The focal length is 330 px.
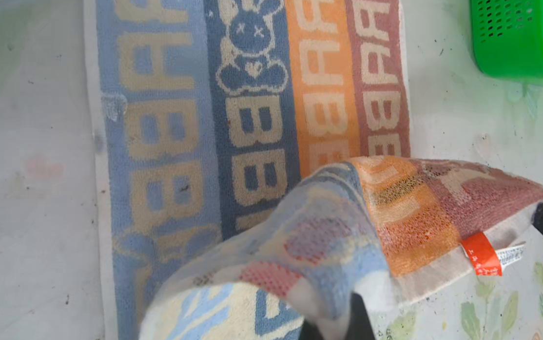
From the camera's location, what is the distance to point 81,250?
213 mm

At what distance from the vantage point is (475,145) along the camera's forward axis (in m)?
0.357

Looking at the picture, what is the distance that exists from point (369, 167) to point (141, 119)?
14.6cm

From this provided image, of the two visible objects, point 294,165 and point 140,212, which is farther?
point 294,165

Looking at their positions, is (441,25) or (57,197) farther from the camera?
(441,25)

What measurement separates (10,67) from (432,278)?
24.9 centimetres

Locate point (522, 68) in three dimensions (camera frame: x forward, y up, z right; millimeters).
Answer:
(302, 101, 270)

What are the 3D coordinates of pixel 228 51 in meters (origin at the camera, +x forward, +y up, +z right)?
(0.240, 0.081, -0.029)

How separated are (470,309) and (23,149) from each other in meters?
0.414

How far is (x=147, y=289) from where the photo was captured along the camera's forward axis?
0.740ft

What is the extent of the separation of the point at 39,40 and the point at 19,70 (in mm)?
18

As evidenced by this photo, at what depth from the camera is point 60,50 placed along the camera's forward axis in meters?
0.204

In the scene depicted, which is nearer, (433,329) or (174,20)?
(174,20)

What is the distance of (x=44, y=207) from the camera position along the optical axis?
20.5 centimetres

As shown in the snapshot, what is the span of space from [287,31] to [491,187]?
185 mm

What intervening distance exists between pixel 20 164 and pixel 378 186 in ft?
0.646

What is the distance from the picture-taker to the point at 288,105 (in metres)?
0.258

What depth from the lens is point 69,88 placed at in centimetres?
20.6

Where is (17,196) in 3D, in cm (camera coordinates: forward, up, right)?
(20.1, -1.0, -12.7)

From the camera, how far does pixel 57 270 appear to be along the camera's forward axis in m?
0.209

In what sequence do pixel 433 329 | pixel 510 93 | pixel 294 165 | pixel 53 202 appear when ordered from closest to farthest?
pixel 53 202
pixel 294 165
pixel 433 329
pixel 510 93

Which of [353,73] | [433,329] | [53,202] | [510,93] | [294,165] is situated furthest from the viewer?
[510,93]

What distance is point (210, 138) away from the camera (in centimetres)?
23.6
